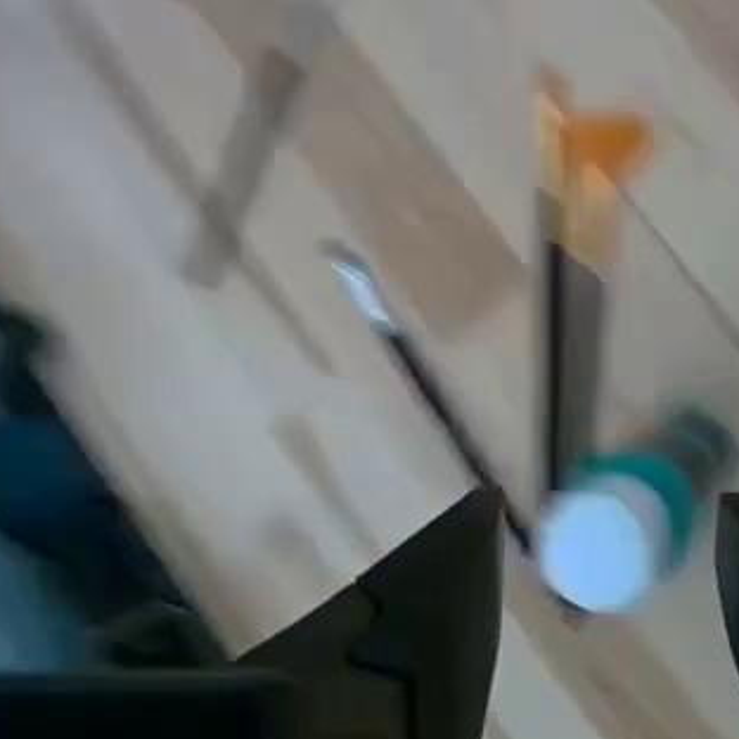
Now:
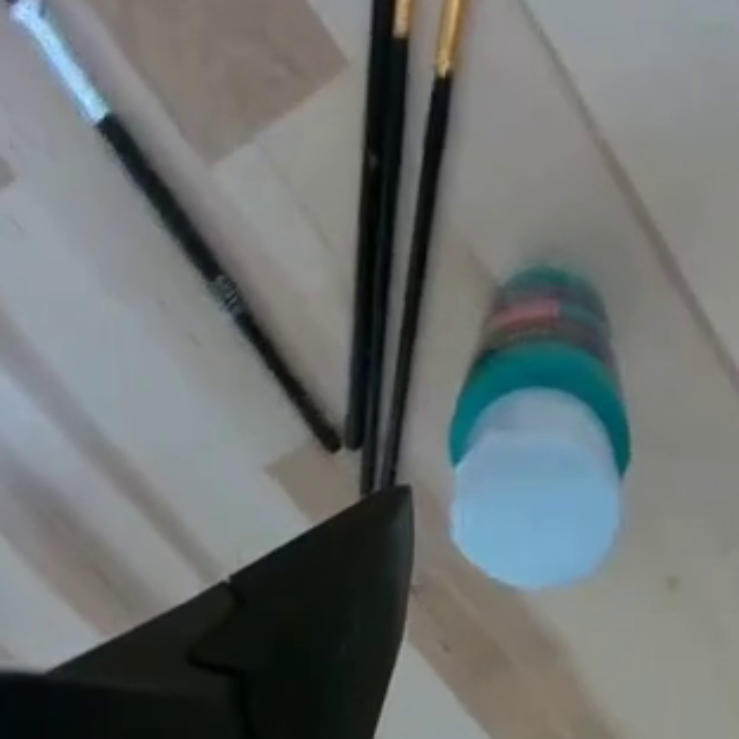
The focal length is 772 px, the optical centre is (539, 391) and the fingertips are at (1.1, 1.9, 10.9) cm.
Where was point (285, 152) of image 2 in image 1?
[497, 344]
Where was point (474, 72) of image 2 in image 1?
[622, 284]
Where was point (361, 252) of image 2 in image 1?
[547, 400]
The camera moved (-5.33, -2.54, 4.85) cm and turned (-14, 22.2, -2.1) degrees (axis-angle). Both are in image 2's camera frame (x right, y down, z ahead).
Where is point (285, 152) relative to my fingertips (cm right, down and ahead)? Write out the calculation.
In image 1: (497, 344)
Lens distortion: small
Corrected for the turn = (497, 344) rotated by (14, -22.2, 2.1) degrees = (168, 121)
Disparity in x = 168 - 285 = -117 px
Pixels from centre = 168 - 539 = -371 px
Depth = (focal length * move right - pixels from centre * move ahead) / disparity = (772 * (-5.33) - (-371) * 4.85) / (-117) = (-4114.76 - (-1799.35)) / (-117) = -2315.41 / (-117) = 19.8 cm
Right of the camera = (x - centre x) * depth / focal length = (285 - 539) * 19.8 / 772 = -6.5 cm
Down from the camera = (y - centre y) * depth / focal length = (152 - 391) * 19.8 / 772 = -6.1 cm
From the fingertips = (right, down, depth) - fingertips = (-6.5, -6.1, 19.8) - (1.1, 1.9, 10.9) = (-7.6, -8.0, 8.9) cm
Between the fingers? no
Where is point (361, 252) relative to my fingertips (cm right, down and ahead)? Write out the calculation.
In image 1: (547, 400)
Lens distortion: small
Corrected for the turn = (547, 400) rotated by (14, -22.2, 2.1) degrees = (231, 193)
Disparity in x = 231 - 361 = -130 px
Pixels from centre = 231 - 539 = -308 px
Depth = (focal length * move right - pixels from centre * move ahead) / disparity = (772 * (-5.33) - (-308) * 4.85) / (-130) = (-4114.76 - (-1493.8)) / (-130) = -2620.96 / (-130) = 20.2 cm
Right of the camera = (x - centre x) * depth / focal length = (361 - 539) * 20.2 / 772 = -4.7 cm
Down from the camera = (y - centre y) * depth / focal length = (252 - 391) * 20.2 / 772 = -3.6 cm
From the fingertips = (right, down, depth) - fingertips = (-4.7, -3.6, 20.2) - (1.1, 1.9, 10.9) = (-5.8, -5.5, 9.3) cm
Between the fingers? no
